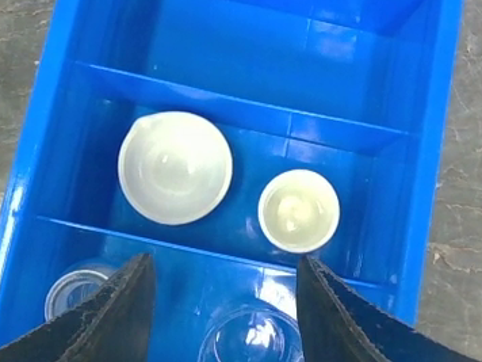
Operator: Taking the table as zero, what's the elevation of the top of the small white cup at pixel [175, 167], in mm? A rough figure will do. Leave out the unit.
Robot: 32
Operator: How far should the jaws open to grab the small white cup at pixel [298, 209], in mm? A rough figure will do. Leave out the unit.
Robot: 44
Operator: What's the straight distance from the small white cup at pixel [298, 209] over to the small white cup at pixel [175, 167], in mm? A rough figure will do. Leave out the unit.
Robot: 75
